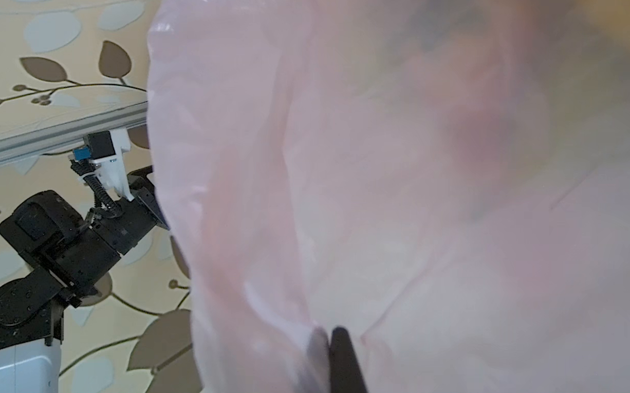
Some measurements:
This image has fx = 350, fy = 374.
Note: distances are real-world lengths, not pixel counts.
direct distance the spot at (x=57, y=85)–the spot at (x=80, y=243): 13 inches.
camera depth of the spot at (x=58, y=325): 17 inches.
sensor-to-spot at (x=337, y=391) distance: 3 inches.
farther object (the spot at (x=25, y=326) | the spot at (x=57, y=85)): The spot at (x=57, y=85).
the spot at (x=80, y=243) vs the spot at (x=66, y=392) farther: The spot at (x=66, y=392).
